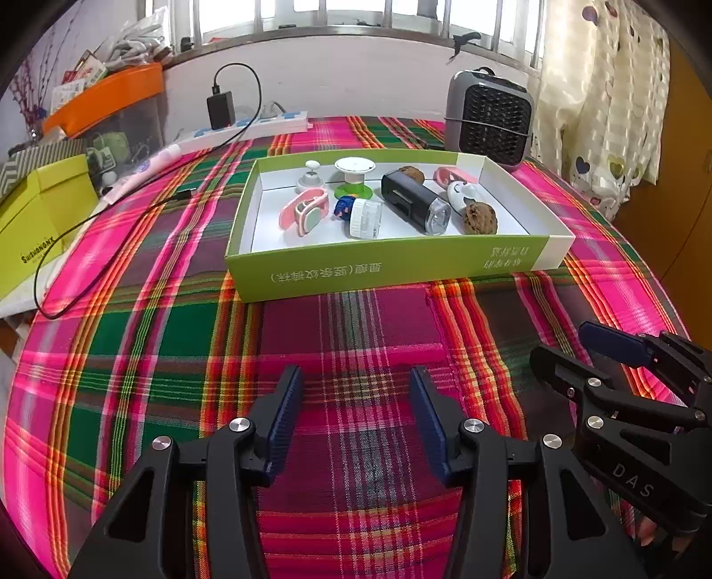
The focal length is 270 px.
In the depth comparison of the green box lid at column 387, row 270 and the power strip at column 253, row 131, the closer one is the green box lid.
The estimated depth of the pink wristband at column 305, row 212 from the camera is 183 mm.
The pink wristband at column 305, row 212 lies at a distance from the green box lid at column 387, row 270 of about 77 mm.
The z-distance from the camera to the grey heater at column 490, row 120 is 249 mm.
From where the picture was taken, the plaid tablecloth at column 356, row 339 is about 141 mm away.
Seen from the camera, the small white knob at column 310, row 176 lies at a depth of 215 mm.
